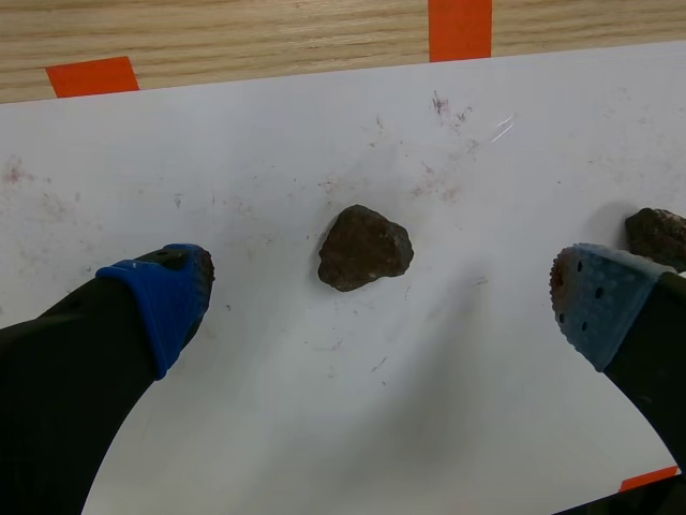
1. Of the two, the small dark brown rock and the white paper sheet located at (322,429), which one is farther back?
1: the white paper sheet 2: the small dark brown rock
1
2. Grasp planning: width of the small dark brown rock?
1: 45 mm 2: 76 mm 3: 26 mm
3
